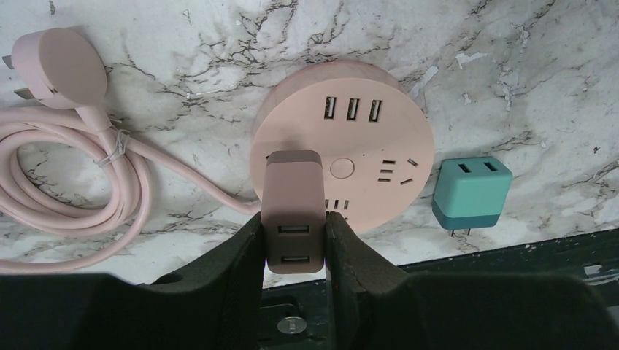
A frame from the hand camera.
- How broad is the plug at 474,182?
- About 44 millimetres
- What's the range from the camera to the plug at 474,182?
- About 203 millimetres
